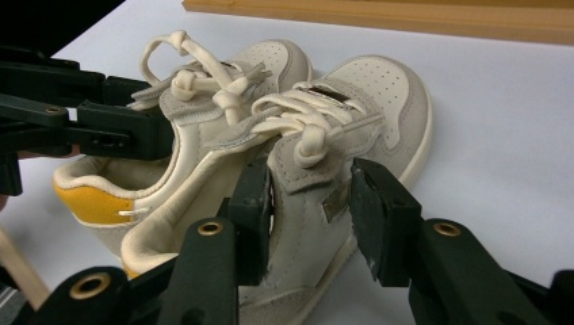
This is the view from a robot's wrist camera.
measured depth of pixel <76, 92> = 6.5 inches
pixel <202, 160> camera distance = 4.0 inches
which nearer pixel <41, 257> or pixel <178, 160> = pixel <178, 160>
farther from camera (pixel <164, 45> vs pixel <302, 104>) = pixel <164, 45>
